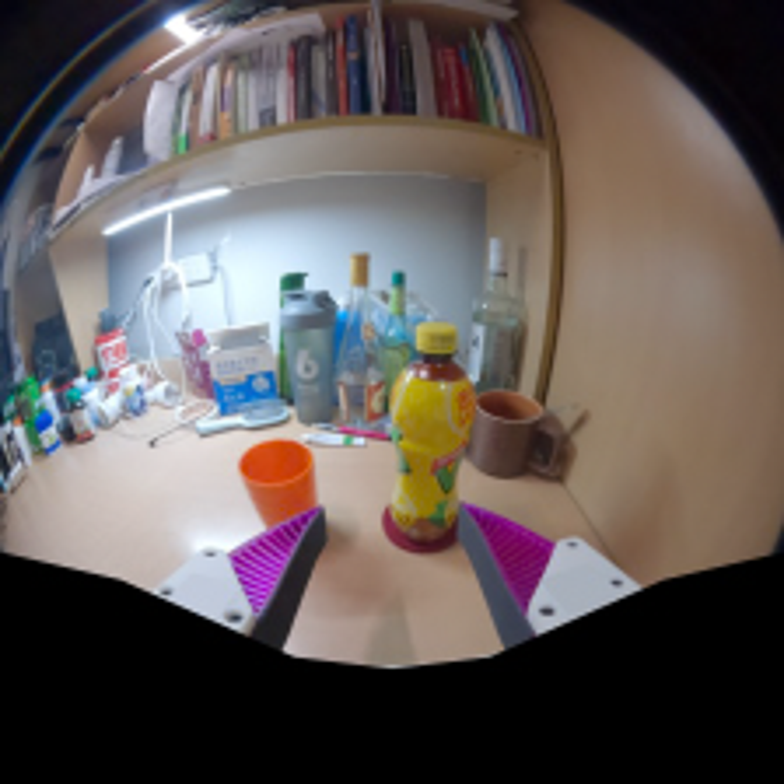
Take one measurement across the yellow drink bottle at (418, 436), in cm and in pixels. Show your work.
Physical span ≈ 6.0 cm
Opposite edges: (392, 436), (466, 438)
Span in the image = √((466 − 392)² + (438 − 436)²) = 74 px
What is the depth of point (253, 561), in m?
0.09
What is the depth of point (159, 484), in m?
0.33
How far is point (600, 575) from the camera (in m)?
0.06
